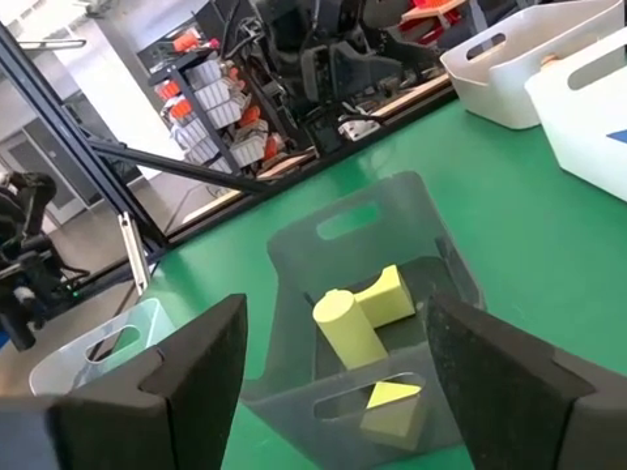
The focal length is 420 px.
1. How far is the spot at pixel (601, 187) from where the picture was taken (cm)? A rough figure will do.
33 cm
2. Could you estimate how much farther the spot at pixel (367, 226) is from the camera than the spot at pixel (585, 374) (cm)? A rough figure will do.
29 cm
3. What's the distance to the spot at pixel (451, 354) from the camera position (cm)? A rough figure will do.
9 cm
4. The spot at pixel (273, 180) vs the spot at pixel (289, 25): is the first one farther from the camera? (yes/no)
yes
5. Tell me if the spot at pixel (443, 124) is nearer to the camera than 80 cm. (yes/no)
yes
